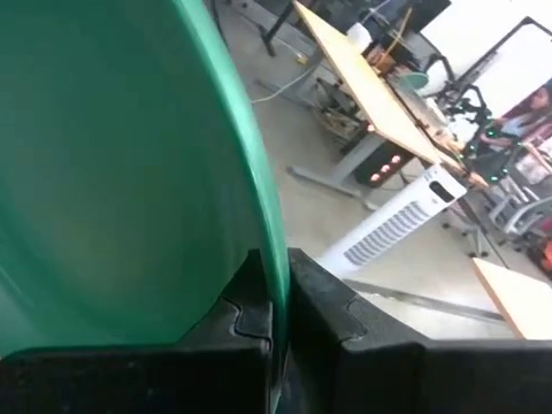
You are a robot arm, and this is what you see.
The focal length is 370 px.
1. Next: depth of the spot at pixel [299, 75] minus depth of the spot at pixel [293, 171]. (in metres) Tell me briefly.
It's 1.35 m farther away.
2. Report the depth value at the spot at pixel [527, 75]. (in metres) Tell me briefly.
Estimated at 3.41 m.
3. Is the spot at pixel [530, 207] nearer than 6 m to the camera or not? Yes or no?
Yes.
